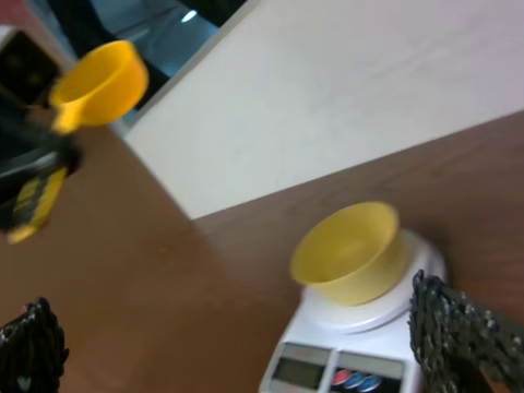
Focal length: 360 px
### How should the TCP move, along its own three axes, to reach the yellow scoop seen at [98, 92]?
79 millimeters left / 38 millimeters up / 156 millimeters forward

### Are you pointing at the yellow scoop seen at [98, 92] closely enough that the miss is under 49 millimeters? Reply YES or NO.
NO

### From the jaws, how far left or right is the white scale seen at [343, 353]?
111 millimeters right

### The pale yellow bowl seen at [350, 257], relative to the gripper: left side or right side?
right

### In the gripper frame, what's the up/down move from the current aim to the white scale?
198 millimeters down

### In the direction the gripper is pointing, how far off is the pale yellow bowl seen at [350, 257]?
approx. 262 millimeters

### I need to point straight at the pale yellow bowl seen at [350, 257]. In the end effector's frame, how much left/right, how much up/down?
142 millimeters right / 157 millimeters down

